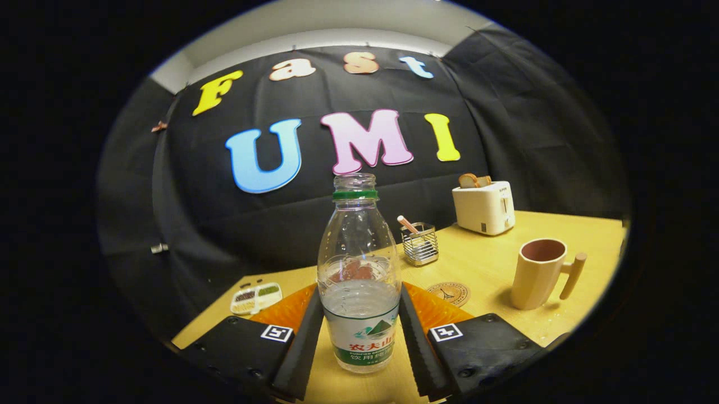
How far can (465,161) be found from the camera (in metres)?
0.845

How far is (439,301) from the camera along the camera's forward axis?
0.099 metres

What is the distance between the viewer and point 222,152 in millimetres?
536

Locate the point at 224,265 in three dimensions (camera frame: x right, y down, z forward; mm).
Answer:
(-562, 257, 548)

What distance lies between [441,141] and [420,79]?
0.517 metres

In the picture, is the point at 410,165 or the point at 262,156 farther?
the point at 410,165

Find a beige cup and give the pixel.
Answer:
(536, 275)

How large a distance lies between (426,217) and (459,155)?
44.2 centimetres

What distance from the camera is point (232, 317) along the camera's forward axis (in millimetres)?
61

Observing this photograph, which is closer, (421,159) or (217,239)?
(217,239)

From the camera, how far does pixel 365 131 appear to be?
68.3 cm

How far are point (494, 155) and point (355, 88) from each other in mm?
910

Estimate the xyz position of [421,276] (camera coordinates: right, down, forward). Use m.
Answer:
(0.120, 0.164, 0.352)

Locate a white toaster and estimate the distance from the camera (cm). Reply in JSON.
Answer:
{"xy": [484, 206], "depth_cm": 45.6}

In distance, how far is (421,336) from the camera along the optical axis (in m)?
0.065

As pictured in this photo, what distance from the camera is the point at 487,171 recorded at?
2.988ft

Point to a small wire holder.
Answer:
(420, 244)

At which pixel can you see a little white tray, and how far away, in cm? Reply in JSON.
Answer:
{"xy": [255, 297], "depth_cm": 34.8}

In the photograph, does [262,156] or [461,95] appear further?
[461,95]

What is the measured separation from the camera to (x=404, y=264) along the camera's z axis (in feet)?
1.447

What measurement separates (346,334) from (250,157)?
698 mm

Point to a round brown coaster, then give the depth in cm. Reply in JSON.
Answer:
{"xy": [449, 293], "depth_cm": 26.1}

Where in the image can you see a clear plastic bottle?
(359, 280)
